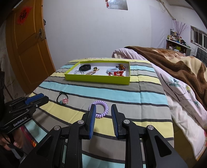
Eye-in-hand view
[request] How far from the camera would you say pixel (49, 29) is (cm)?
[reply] 85.9 cm from the camera.
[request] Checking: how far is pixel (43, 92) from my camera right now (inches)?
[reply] Estimated at 11.5 in.
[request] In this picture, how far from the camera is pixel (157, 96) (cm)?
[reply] The depth is 20.7 cm.
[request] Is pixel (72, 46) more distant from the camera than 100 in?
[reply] no
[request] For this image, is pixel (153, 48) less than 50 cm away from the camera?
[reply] no
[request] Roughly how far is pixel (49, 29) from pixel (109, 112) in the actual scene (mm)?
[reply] ~1541 mm
